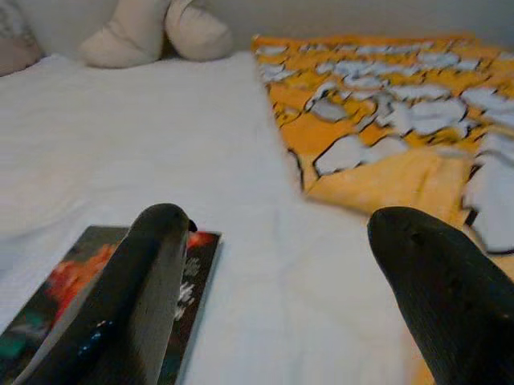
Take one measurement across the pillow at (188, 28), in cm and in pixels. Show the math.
Real size ≈ 20.8 cm
Edges: (167, 14), (225, 55)
Size in pixels = √((225 − 167)² + (55 − 14)²) = 71 px
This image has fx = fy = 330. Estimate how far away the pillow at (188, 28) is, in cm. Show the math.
Depth = focal length × real size ÷ size in pixels = 330 × 20.8 ÷ 71 = 96.7 cm
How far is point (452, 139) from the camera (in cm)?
46.2
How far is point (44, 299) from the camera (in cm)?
26.3
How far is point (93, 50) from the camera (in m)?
0.983
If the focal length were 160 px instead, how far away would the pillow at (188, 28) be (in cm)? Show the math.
Depth = focal length × real size ÷ size in pixels = 160 × 20.8 ÷ 71 = 46.9 cm
